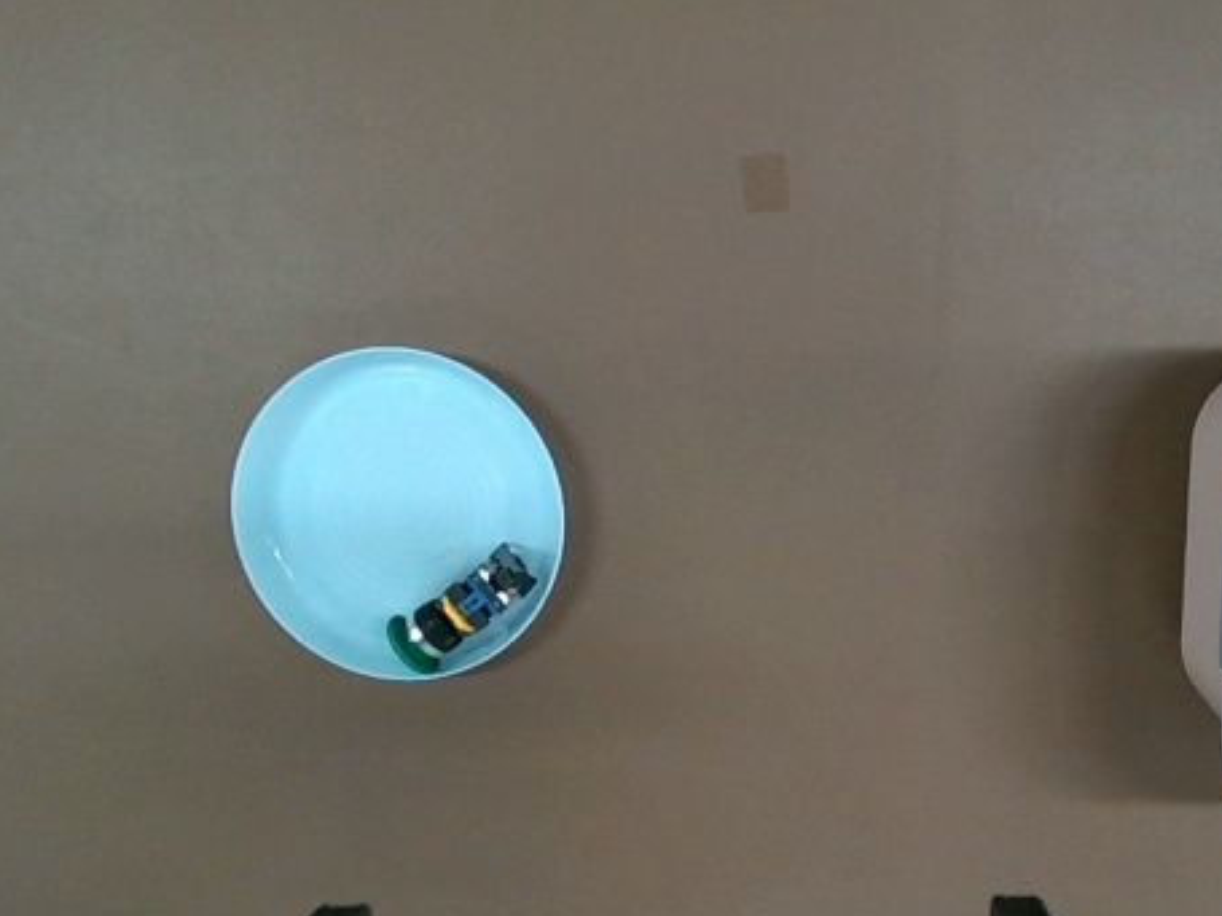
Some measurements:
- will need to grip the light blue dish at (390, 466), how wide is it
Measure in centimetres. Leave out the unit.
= 18.6
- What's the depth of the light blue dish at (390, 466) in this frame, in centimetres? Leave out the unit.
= 58.3
